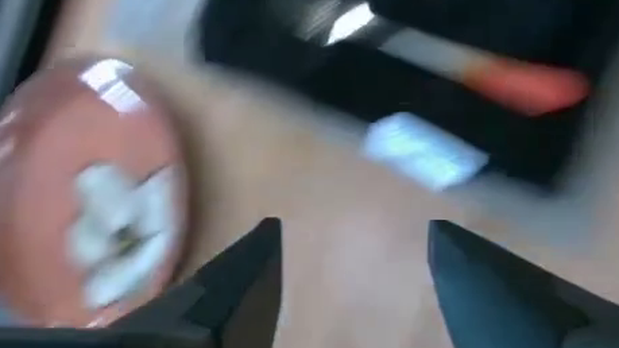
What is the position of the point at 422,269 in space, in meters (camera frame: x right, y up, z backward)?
(0.064, -0.054, -0.248)

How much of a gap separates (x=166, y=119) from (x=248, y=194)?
3.29 inches

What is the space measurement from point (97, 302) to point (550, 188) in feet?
1.03

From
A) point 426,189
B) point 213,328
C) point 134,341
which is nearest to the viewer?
point 134,341

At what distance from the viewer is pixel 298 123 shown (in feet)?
0.93

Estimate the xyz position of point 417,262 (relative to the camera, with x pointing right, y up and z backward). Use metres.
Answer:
(0.062, -0.050, -0.250)

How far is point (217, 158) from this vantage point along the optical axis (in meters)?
0.30

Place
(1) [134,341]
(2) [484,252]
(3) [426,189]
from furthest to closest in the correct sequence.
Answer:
1. (3) [426,189]
2. (2) [484,252]
3. (1) [134,341]

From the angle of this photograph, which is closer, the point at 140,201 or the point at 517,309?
the point at 517,309

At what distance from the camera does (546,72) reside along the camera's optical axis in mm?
219

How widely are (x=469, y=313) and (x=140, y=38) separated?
330mm

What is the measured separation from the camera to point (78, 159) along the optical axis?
0.34 meters

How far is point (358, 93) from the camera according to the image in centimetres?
25.6

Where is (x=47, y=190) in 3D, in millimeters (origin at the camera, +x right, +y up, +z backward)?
(-212, -14, -355)

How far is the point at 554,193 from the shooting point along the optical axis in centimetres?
22.1

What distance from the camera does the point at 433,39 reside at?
0.787 feet

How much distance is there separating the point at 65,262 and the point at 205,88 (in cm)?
18.7

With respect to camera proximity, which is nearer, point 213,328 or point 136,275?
point 213,328

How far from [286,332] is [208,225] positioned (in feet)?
0.29

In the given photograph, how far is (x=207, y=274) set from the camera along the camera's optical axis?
7.5cm

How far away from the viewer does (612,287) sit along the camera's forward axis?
212mm

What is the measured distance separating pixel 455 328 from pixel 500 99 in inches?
6.61

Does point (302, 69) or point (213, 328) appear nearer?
point (213, 328)
